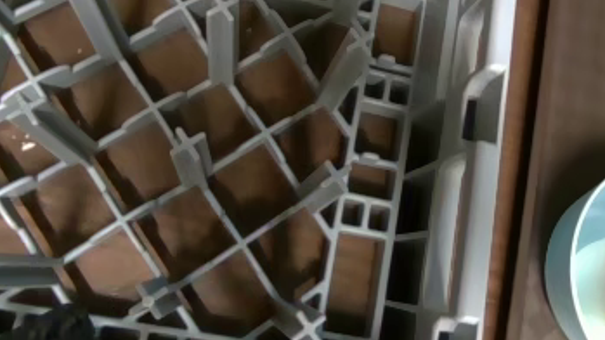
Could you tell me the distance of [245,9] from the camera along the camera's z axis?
30.1 centimetres

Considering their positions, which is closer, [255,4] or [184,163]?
[184,163]

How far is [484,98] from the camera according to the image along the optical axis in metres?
0.223

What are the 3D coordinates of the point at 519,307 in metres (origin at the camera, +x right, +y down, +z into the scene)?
(0.116, 0.074, 0.295)

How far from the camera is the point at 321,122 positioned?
0.295m

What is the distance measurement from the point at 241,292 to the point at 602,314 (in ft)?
0.549

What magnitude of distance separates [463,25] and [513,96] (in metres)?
0.086

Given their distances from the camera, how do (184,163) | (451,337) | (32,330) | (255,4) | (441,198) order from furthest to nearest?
(255,4), (184,163), (441,198), (451,337), (32,330)

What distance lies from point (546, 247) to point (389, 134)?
0.358 feet

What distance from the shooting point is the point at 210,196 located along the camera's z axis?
27.9cm

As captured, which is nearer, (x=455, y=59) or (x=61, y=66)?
(x=455, y=59)

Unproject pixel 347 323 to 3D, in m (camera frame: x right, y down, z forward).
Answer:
(0.023, 0.075, 0.280)

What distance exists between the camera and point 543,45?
0.326m

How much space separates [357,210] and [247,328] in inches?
3.07

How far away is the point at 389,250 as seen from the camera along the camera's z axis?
282 mm

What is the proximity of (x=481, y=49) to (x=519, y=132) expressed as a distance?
0.356 ft

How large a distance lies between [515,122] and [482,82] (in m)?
0.107

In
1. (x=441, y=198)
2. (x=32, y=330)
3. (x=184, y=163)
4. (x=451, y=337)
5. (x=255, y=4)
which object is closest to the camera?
(x=32, y=330)

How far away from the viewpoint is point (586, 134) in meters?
0.318

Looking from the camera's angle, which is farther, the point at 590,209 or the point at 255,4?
the point at 255,4

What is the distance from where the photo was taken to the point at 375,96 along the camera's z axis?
0.302 meters

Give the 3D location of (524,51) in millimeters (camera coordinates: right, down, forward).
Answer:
(134, -71, 324)

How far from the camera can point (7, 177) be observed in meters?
0.277
